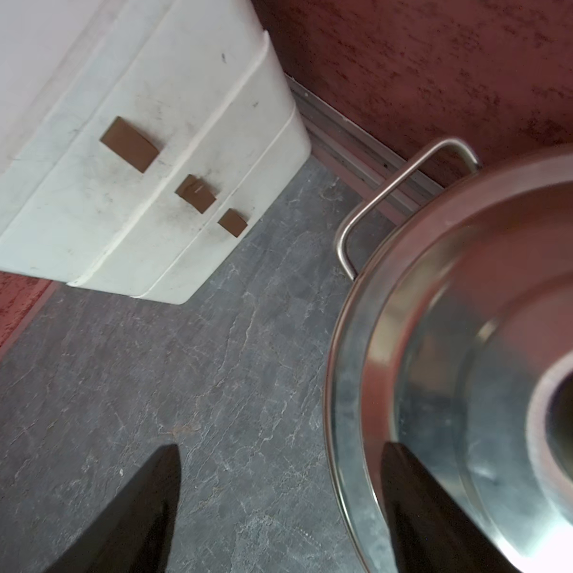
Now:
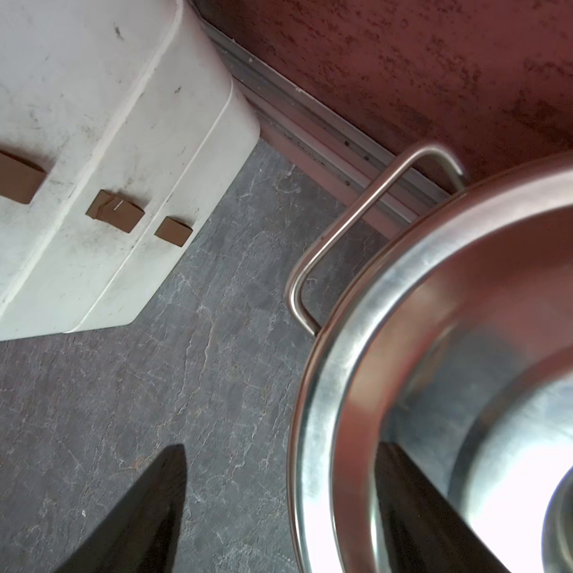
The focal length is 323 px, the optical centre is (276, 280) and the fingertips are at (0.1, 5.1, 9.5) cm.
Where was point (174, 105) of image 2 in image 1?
[251, 116]
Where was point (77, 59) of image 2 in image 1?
[194, 73]
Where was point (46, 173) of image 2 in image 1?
[158, 153]
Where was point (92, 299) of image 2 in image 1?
[162, 270]
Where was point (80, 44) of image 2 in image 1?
[198, 63]
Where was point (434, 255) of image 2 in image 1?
[455, 216]
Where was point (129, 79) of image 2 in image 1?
[224, 92]
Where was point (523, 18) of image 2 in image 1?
[529, 54]
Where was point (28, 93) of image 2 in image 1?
[160, 92]
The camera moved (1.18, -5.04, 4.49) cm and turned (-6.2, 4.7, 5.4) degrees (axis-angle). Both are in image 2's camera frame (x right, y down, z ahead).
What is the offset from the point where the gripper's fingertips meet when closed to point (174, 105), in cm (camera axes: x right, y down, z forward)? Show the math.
Same point in image 1: (251, 116)
Lens distortion: small, but non-square pixels can throw off triangulation
Depth by eye ≈ 22.6 cm
Right of the camera ≈ -7.1 cm
Down from the camera ≈ -11.4 cm
Offset = (right, down, depth) − fingertips = (-7.1, -11.4, 22.6) − (0.1, 5.1, 9.5) = (-7.2, -16.5, 13.1) cm
Between the fingers? no
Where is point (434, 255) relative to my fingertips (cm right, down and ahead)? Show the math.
Same point in image 1: (455, 216)
Lens distortion: small
Without the rotation = (455, 216) rotated by (6.2, -4.7, -5.4) degrees = (418, 167)
Disparity in y = 167 − 255 = -88 px
Pixels from centre = 167 − 280 = -113 px
Depth = (focal length × move down − pixels from centre × move ahead) / disparity = (323 × (-5.04) − (-113) × 4.49) / (-88) = (-1627.92 − (-507.37)) / (-88) = -1120.55 / (-88) = 12.7 cm
Right of the camera = (x − centre x) × depth / focal length = (434 − 276) × 12.7 / 323 = 6.2 cm
Down from the camera = (y − centre y) × depth / focal length = (255 − 280) × 12.7 / 323 = -1.0 cm
Offset = (right, down, depth) − fingertips = (6.2, -1.0, 12.7) − (0.1, 5.1, 9.5) = (6.1, -6.1, 3.2) cm
Between the fingers? no
